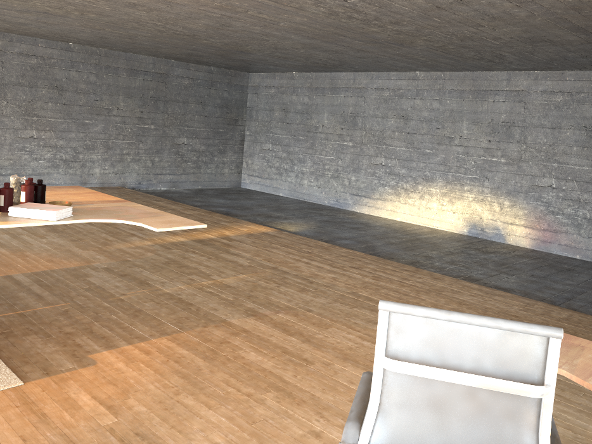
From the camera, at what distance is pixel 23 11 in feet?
21.5

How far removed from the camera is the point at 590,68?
23.6 feet

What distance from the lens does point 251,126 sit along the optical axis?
12426 mm

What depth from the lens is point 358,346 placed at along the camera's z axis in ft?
12.6

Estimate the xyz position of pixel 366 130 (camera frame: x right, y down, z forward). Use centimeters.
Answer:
(129, -168, 1020)

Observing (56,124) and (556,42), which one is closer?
(556,42)

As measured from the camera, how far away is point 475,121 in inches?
342

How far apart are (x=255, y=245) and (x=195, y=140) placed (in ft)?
18.7

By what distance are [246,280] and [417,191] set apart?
5162 mm

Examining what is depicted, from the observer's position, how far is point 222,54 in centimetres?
927

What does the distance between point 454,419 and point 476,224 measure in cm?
778

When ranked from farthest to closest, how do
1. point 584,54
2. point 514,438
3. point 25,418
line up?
point 584,54, point 25,418, point 514,438

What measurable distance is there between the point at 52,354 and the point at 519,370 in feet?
9.16

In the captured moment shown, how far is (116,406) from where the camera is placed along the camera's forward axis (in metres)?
2.84

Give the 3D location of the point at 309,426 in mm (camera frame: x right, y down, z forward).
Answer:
(67, 982, 2803)

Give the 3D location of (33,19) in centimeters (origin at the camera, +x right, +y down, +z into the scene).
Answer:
(-340, -262, 710)

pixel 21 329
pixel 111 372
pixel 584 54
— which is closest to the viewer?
pixel 111 372

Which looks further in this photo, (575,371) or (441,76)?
(441,76)

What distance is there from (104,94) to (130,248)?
17.0 ft

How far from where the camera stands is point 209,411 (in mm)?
2868

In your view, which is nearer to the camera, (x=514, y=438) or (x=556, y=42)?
(x=514, y=438)

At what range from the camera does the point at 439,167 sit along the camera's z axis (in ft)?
30.2

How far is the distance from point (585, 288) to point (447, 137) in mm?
3616
